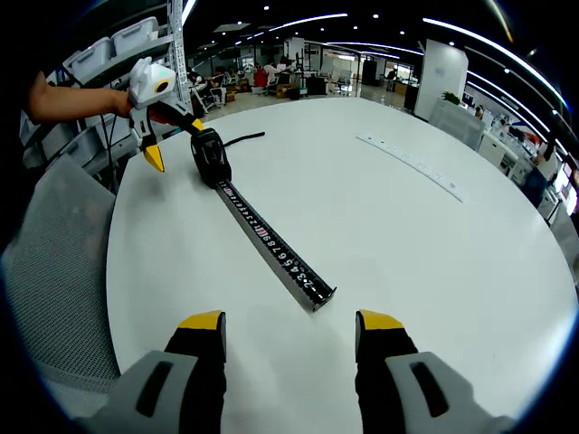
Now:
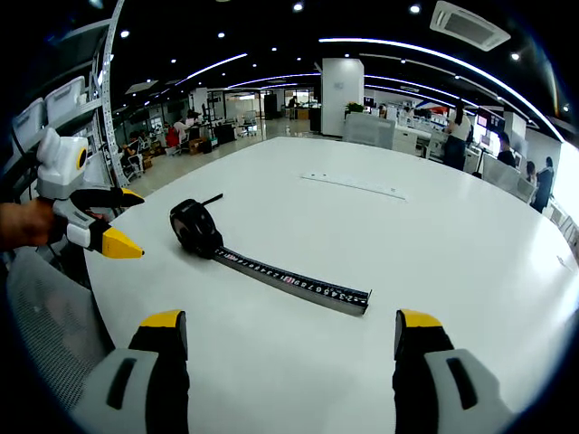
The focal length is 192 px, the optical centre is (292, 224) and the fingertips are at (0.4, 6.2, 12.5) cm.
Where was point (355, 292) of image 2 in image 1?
[318, 280]
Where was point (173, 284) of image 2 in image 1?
[172, 200]
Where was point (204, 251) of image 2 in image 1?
[209, 180]
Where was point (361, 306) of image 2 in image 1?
[313, 302]
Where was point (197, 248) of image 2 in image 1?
[203, 175]
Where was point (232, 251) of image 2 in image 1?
[233, 187]
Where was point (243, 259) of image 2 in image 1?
[237, 197]
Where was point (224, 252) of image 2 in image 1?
[226, 185]
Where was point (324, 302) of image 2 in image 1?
[279, 273]
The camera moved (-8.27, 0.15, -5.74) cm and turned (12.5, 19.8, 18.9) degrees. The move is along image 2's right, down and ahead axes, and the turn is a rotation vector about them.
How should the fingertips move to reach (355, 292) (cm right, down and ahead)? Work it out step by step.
Same point in image 1: (318, 280)
Lens distortion: small
With the camera's turn undone = (318, 280) rotated by (-12.5, -19.8, -18.9) degrees = (277, 327)
Shift in x = 277 - 355 = -78 px
Pixels from centre = 277 - 292 = -15 px
Depth = (focal length * move right - pixels from centre * move ahead) / shift = (192 * (-8.27) - (-15) * (-5.74)) / (-78) = (-1587.84 - 86.1) / (-78) = -1673.94 / (-78) = 21.5 cm
Right of the camera: about 7.7 cm
Down from the camera: about 8.4 cm
From the fingertips = (right, down, depth) - fingertips = (7.7, 8.4, 21.5) - (0.4, 6.2, 12.5) = (7.3, 2.2, 9.0) cm
Between the fingers? no
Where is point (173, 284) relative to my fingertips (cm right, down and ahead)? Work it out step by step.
Same point in image 1: (172, 200)
Lens distortion: noticeable, but triangulation still works here
With the camera's turn undone = (172, 200) rotated by (-12.5, -19.8, -18.9) degrees = (50, 311)
Shift in x = 50 - 173 = -123 px
Pixels from centre = 50 - 292 = -242 px
Depth = (focal length * move right - pixels from centre * move ahead) / shift = (192 * (-8.27) - (-242) * (-5.74)) / (-123) = (-1587.84 - 1389.08) / (-123) = -2976.92 / (-123) = 24.2 cm
Right of the camera: about -18.2 cm
Down from the camera: about 9.2 cm
From the fingertips = (right, down, depth) - fingertips = (-18.2, 9.2, 24.2) - (0.4, 6.2, 12.5) = (-18.6, 3.0, 11.7) cm
Between the fingers? no
